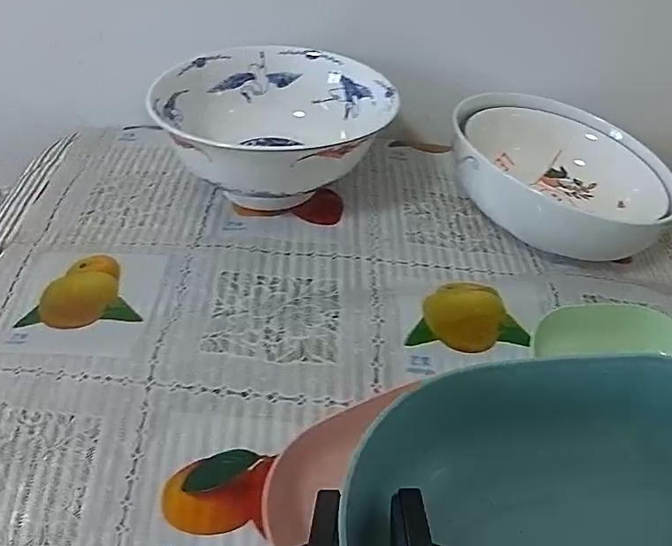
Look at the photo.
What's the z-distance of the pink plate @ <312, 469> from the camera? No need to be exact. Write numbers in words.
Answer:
two hundred thirty-eight millimetres
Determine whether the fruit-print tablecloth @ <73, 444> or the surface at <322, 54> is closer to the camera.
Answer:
the fruit-print tablecloth @ <73, 444>
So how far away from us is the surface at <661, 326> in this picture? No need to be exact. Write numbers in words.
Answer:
three hundred twenty-four millimetres
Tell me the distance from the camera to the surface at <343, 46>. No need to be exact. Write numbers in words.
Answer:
four hundred fifty-nine millimetres
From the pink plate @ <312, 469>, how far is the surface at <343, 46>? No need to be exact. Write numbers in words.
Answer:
three hundred sixty-eight millimetres
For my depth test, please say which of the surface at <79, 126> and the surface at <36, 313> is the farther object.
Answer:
the surface at <79, 126>
